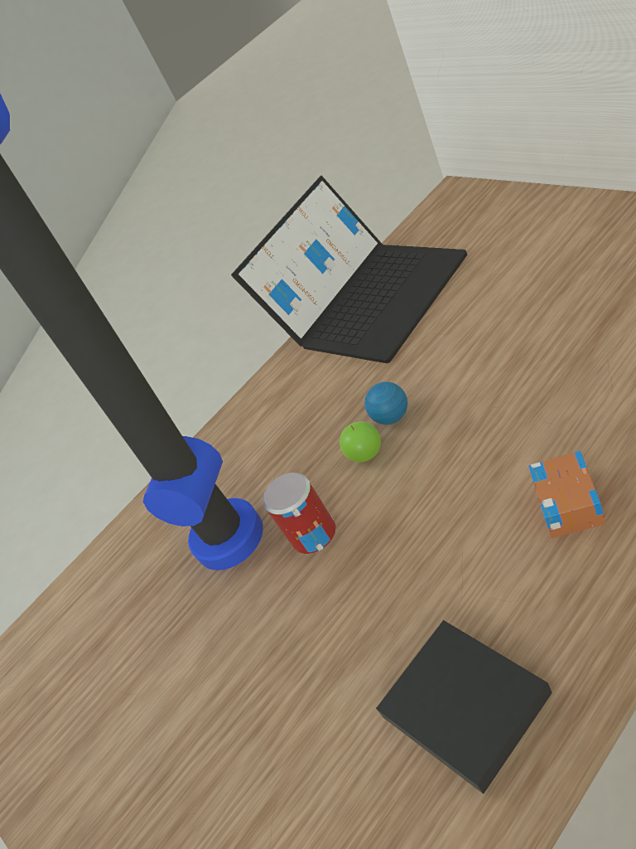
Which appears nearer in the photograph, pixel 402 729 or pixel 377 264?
pixel 402 729

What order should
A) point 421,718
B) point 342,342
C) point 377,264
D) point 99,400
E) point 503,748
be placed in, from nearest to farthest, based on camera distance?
point 503,748, point 421,718, point 99,400, point 342,342, point 377,264

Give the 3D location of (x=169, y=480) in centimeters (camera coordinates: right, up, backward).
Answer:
(-20.8, -7.8, -110.4)

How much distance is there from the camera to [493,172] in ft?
5.42

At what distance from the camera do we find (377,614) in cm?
105.8

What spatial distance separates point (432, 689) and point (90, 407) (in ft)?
8.67

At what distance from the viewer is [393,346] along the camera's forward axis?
4.608 ft

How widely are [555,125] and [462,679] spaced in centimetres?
104.9

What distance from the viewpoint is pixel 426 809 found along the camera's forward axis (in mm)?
865

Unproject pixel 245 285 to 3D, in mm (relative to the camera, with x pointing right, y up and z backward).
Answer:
(-135, 259, -1471)

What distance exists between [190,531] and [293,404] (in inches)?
12.30

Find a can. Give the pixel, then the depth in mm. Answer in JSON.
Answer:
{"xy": [299, 512], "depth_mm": 1106}

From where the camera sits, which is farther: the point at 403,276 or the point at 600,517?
the point at 403,276

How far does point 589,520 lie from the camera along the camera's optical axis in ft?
3.31

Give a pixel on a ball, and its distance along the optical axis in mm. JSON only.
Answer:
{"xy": [386, 403], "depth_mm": 1244}

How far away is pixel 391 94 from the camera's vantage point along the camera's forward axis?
4.24 metres

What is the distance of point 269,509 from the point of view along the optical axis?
3.654ft

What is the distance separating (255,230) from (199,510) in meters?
2.88

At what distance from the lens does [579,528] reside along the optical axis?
3.344 feet
